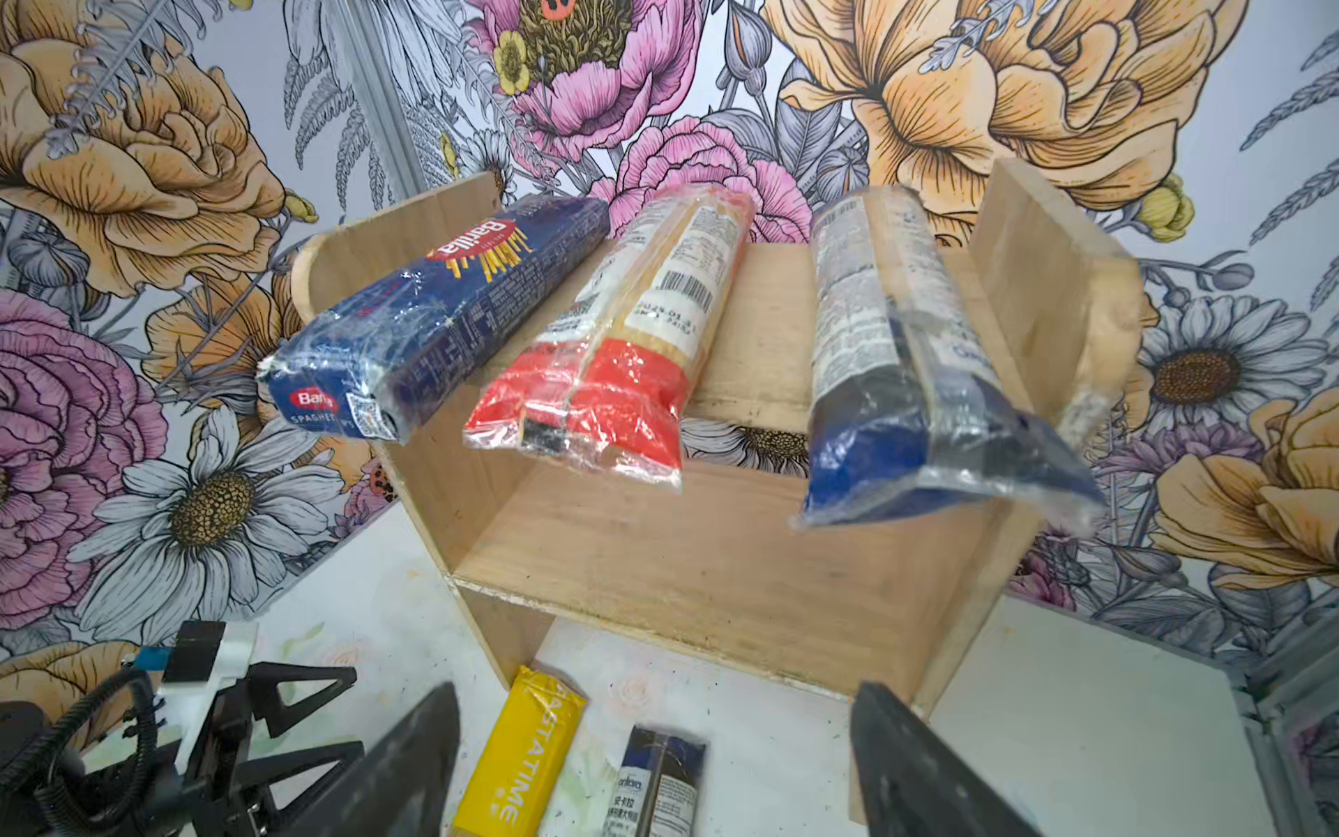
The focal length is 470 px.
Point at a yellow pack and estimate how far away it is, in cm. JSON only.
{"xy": [504, 803], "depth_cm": 44.9}
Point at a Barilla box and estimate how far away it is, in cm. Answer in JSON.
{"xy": [365, 373], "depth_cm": 18.9}
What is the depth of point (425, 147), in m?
0.728
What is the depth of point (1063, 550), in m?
0.558
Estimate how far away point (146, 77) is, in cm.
50.7
